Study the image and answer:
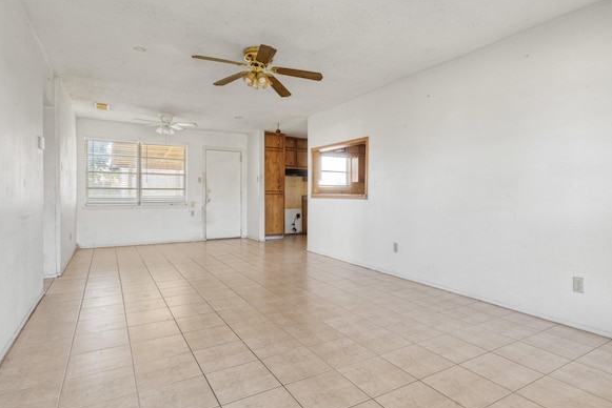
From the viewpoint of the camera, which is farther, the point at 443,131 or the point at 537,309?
the point at 443,131

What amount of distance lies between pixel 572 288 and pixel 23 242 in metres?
4.58

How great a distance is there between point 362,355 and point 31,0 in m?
3.73

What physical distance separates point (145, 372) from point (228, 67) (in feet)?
10.9

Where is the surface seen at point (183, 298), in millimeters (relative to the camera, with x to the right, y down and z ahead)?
(-1301, 1005, 3603)

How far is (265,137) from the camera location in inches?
313

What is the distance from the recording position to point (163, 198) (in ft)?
24.8

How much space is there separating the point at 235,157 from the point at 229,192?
2.98 feet

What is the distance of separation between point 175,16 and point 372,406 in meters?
3.26

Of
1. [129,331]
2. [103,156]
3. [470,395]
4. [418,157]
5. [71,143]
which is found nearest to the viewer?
[470,395]

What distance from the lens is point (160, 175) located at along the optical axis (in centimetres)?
750

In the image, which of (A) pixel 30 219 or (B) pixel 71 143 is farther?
(B) pixel 71 143

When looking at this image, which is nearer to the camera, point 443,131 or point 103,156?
point 443,131

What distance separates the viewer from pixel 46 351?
7.89 feet

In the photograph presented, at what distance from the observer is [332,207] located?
585 centimetres

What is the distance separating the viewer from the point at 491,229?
11.0 ft

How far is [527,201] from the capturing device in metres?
3.05

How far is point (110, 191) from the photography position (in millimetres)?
7038

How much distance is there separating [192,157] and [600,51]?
7204 mm

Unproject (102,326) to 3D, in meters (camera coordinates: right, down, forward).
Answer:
(-1.71, 1.03, 2.86)

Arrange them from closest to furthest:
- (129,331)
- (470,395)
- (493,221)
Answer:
(470,395)
(129,331)
(493,221)

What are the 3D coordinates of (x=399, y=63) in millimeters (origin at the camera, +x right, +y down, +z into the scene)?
(1099, -1646, 3845)

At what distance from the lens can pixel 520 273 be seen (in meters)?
3.11
